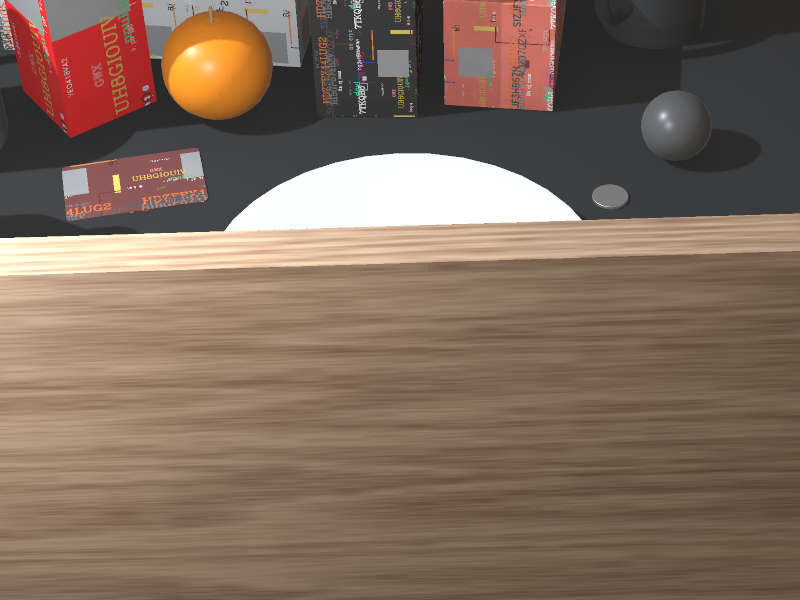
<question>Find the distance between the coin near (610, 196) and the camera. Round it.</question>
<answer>~41 inches</answer>
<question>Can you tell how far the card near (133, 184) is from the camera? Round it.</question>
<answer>~42 inches</answer>
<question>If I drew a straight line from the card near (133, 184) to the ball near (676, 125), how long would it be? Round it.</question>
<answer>~13 inches</answer>
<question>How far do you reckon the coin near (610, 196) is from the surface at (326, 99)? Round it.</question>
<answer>~8 inches</answer>
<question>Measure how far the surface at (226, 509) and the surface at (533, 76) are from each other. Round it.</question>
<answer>~19 inches</answer>
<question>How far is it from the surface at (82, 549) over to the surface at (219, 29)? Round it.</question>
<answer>~18 inches</answer>
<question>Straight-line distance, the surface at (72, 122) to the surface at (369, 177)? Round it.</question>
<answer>~8 inches</answer>
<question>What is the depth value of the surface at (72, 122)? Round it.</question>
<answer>~43 inches</answer>
